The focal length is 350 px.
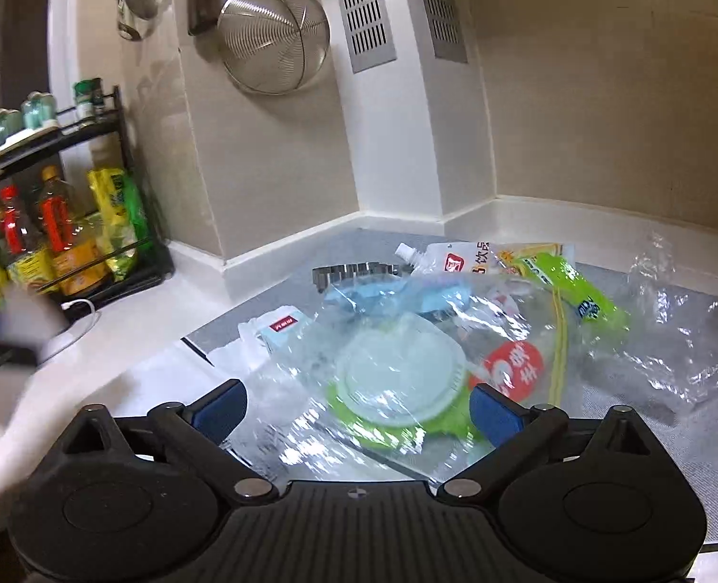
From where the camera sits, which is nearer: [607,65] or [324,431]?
[324,431]

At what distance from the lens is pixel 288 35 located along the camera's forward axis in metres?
0.338

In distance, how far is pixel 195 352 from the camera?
31.8 centimetres

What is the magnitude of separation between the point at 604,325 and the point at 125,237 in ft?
2.348

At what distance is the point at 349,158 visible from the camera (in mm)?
501

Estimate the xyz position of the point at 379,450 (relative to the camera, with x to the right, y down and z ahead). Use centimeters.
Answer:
(1.2, 9.1, 19.0)

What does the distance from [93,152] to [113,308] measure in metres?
0.403

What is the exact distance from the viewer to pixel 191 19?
0.941 ft

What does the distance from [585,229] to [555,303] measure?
0.289 meters

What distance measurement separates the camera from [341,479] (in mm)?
174

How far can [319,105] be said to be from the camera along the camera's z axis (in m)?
0.447

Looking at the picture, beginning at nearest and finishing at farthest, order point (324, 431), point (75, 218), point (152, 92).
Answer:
point (324, 431)
point (152, 92)
point (75, 218)

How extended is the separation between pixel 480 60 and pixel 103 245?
2.367 feet

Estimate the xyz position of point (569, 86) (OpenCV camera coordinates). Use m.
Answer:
(0.277, -0.273, 0.353)

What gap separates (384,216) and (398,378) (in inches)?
13.34

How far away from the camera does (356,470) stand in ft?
0.587

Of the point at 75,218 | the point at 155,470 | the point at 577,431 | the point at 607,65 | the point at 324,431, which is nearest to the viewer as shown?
the point at 155,470

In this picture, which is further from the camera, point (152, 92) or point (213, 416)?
point (152, 92)

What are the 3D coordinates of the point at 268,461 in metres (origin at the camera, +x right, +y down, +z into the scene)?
(-0.053, 0.100, 0.188)

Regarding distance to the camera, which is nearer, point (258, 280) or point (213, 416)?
point (213, 416)

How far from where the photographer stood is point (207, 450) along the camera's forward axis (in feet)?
0.219

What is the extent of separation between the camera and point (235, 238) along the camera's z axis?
1.361 feet

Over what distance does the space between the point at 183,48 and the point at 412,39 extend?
27.1 centimetres
